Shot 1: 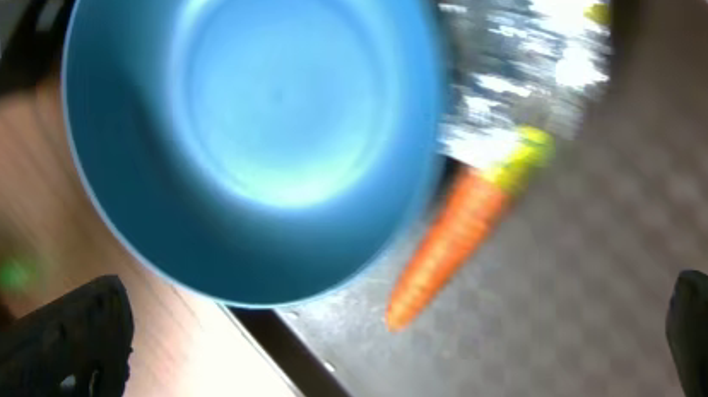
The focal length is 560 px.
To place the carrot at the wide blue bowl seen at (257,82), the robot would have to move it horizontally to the left in the image.
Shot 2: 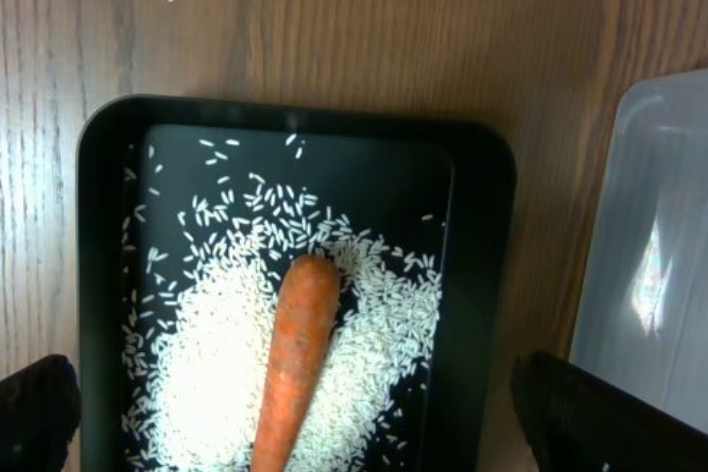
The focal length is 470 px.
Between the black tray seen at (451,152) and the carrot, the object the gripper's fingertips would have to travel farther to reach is the black tray.
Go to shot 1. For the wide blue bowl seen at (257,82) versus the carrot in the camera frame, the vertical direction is up.
